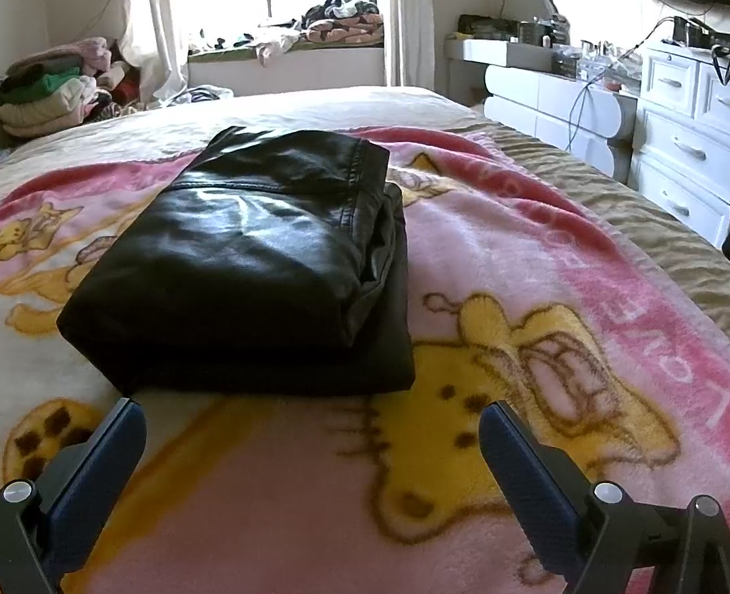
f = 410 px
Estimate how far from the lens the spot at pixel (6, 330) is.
The distance from the camera to the spot at pixel (6, 330) is 29 centimetres.

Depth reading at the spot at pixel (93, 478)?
In this image, the depth of the spot at pixel (93, 478) is roughly 7 centimetres.

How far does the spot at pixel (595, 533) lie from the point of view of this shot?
Relative to the camera, the spot at pixel (595, 533) sits at a depth of 6 centimetres.

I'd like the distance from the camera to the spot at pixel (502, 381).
The spot at pixel (502, 381) lies at roughly 25 centimetres from the camera.

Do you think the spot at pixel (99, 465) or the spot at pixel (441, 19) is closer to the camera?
In the comparison between the spot at pixel (99, 465) and the spot at pixel (441, 19), the closer to the camera is the spot at pixel (99, 465).

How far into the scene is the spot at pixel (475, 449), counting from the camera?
As far as I can tell, the spot at pixel (475, 449) is 21 centimetres from the camera.

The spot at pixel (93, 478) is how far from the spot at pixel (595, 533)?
Straight-line distance, the spot at pixel (595, 533) to the spot at pixel (93, 478): 11 centimetres.

